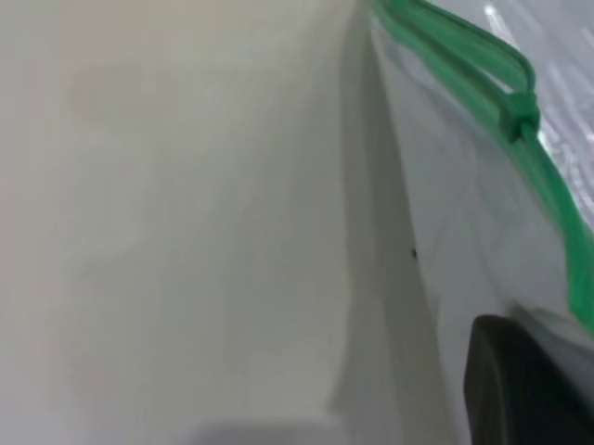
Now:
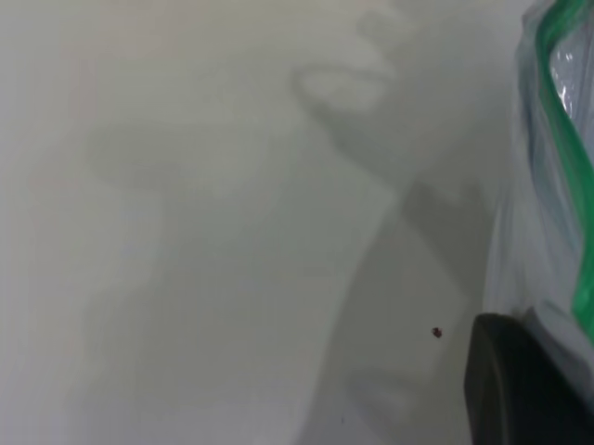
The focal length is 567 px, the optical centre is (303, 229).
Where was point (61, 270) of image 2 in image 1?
[5, 268]
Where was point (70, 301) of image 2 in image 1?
[20, 299]
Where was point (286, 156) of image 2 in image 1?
[224, 102]
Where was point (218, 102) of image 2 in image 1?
[141, 54]
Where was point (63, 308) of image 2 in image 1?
[15, 307]
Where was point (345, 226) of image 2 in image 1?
[298, 168]
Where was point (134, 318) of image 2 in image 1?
[90, 305]
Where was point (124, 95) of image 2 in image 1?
[38, 64]
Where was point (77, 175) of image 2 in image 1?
[3, 163]
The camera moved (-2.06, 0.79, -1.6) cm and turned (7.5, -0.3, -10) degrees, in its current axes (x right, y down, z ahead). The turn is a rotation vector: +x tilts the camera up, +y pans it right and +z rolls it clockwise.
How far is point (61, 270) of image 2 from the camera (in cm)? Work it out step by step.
In image 1: (5, 268)
Lens distortion: small
With the camera's turn undone = (5, 268) rotated by (-7.5, 0.3, 10) degrees = (-3, 290)
Parallax in x = -3 - 61 = -64 px
Pixels from centre = -3 - 303 = -306 px
Depth = (focal length × move right - pixels from centre × move ahead) / parallax = (567 × (-2.06) - (-306) × (-1.6)) / (-64) = (-1168.02 - 489.6) / (-64) = -1657.62 / (-64) = 25.9 cm
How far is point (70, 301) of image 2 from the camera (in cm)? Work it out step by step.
In image 1: (20, 299)
Lens distortion: small
With the camera's turn undone = (20, 299) rotated by (-7.5, 0.3, 10) degrees = (4, 324)
Parallax in x = 4 - 70 = -66 px
Pixels from centre = 4 - 303 = -299 px
Depth = (focal length × move right - pixels from centre × move ahead) / parallax = (567 × (-2.06) - (-299) × (-1.6)) / (-66) = (-1168.02 - 478.4) / (-66) = -1646.42 / (-66) = 24.9 cm
